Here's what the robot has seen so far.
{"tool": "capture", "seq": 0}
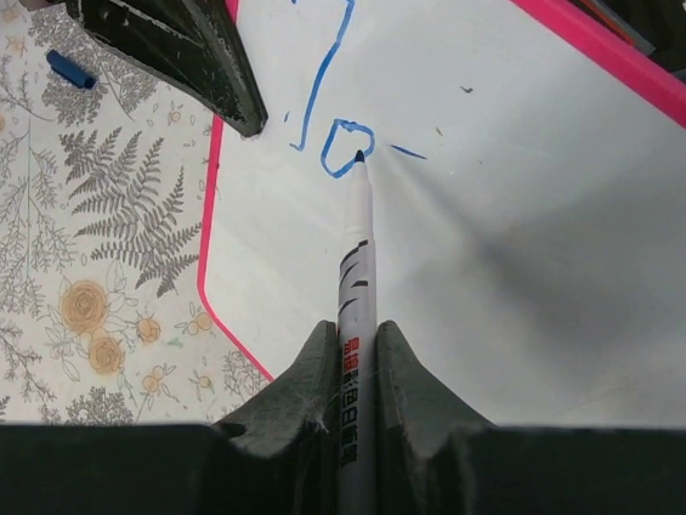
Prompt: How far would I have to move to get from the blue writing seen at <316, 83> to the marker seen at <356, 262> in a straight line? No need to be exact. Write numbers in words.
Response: seventy-seven millimetres

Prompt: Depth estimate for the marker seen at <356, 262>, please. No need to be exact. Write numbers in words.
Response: one hundred forty-six millimetres

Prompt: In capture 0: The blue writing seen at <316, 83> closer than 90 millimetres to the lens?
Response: nope

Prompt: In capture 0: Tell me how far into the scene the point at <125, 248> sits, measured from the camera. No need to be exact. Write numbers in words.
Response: four hundred millimetres

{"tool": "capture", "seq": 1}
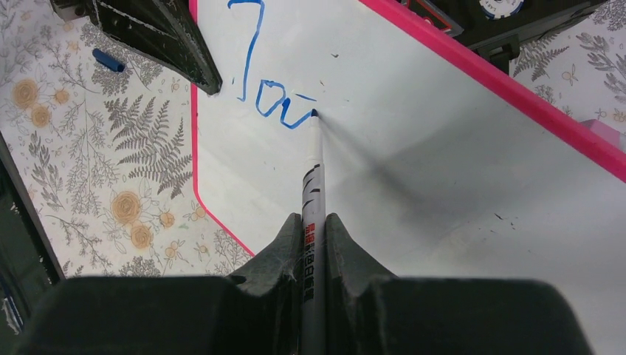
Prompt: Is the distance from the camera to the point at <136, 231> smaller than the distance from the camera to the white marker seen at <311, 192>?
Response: nope

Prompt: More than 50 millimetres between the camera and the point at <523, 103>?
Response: yep

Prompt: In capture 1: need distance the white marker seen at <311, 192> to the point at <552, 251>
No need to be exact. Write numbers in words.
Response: one hundred seven millimetres

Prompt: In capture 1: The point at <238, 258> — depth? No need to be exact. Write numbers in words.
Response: three hundred sixty-three millimetres

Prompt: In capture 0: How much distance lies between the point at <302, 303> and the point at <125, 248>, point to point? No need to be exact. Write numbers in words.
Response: two hundred millimetres

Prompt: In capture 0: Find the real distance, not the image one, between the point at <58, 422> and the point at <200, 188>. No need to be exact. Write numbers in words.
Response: two hundred fifteen millimetres

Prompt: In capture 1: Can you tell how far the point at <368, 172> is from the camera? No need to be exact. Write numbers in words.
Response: one hundred seventy-four millimetres

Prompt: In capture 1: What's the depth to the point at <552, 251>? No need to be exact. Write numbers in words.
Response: one hundred thirty-six millimetres

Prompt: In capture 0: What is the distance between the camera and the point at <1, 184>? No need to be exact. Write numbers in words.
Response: four hundred twenty-eight millimetres

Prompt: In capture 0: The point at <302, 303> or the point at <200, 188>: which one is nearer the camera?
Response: the point at <302, 303>

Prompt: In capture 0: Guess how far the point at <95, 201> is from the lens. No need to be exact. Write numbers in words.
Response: four hundred ten millimetres

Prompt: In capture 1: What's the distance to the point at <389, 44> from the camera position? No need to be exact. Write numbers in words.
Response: one hundred twenty-eight millimetres

